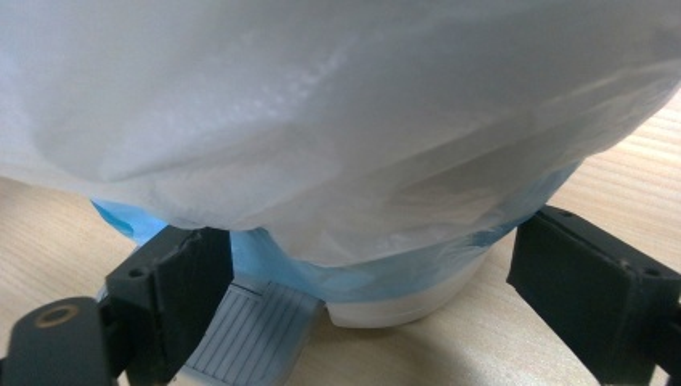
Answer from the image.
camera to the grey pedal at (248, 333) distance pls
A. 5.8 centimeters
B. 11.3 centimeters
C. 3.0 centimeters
B.
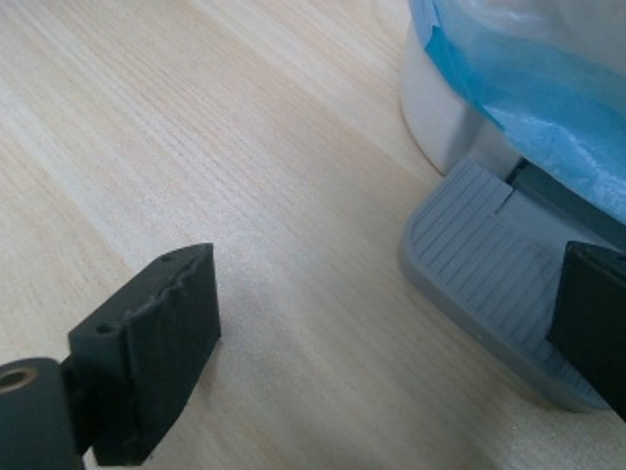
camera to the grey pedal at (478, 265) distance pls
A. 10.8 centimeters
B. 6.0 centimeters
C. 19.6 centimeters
A.
